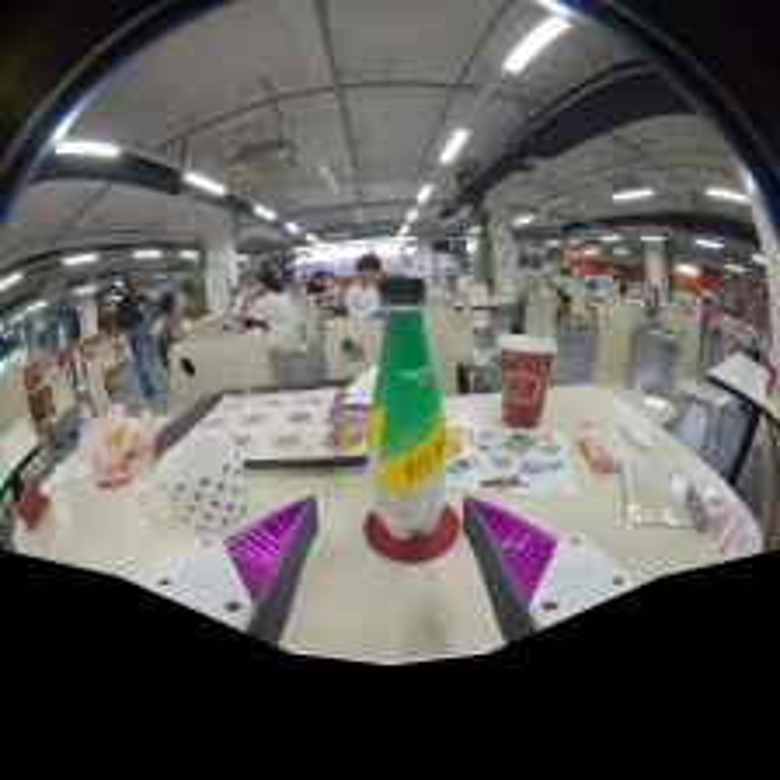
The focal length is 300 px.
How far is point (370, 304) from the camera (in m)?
2.426
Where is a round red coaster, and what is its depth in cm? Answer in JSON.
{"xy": [419, 548], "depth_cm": 23.7}
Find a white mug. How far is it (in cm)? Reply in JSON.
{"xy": [203, 482], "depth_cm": 21.3}
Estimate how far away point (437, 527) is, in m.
0.256
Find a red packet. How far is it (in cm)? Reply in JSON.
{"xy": [593, 454], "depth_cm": 33.0}
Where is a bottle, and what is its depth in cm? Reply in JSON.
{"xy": [409, 443], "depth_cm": 18.5}
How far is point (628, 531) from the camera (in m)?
0.200
